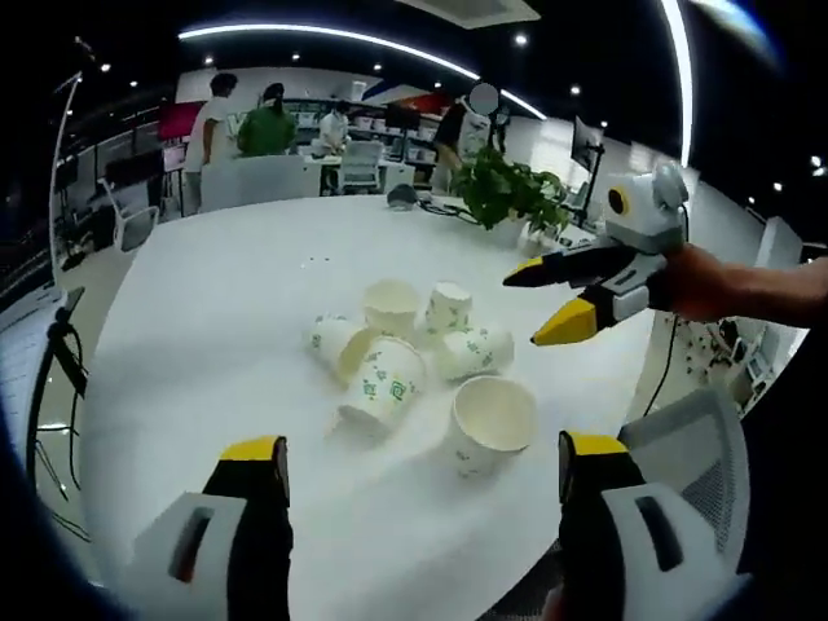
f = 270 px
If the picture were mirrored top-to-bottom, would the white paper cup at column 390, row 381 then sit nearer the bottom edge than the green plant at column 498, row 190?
No

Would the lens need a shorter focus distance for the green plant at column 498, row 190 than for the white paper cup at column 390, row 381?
No

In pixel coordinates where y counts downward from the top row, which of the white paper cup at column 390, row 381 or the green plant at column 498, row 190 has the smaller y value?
The green plant

